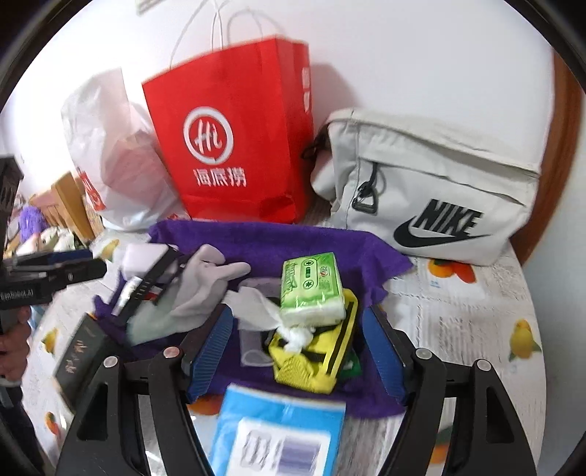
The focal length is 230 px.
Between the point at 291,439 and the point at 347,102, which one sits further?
the point at 347,102

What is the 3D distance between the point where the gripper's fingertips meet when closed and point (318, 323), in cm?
6.2

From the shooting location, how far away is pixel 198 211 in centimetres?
37.6

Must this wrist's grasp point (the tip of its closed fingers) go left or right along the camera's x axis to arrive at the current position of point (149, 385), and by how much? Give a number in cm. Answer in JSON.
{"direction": "left", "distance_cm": 4.9}

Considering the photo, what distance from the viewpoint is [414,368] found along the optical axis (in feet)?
0.218

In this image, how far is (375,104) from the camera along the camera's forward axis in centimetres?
28.8

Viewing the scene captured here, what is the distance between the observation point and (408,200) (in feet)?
0.779

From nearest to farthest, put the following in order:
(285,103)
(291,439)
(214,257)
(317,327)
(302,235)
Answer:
(291,439), (317,327), (285,103), (214,257), (302,235)

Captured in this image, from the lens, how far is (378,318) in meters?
0.094

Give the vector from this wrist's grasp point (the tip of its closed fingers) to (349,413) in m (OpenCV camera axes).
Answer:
(0.041, 0.095, 0.013)

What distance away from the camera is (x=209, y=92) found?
0.214 meters

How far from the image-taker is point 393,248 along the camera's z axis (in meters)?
0.264

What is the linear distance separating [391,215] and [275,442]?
0.258 m

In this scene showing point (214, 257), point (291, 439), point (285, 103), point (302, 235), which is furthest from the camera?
point (302, 235)

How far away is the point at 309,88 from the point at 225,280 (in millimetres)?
288

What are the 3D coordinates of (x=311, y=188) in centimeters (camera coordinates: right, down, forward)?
(2.1, -9.7, 35.4)

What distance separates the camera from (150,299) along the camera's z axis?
23.3cm

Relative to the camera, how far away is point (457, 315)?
22.1 cm

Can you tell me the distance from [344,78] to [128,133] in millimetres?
375

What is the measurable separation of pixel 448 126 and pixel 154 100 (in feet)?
1.446

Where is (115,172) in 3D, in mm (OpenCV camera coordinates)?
(-306, -129, 272)

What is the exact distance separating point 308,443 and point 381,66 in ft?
1.453

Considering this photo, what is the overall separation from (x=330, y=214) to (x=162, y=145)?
0.304 meters

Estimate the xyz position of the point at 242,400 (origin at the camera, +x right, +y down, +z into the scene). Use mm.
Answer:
(-40, 108, 132)

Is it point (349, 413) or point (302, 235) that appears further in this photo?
point (302, 235)

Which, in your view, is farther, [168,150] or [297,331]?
[168,150]

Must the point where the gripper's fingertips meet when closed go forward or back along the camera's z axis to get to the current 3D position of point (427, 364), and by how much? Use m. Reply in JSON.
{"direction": "back", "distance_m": 0.066}
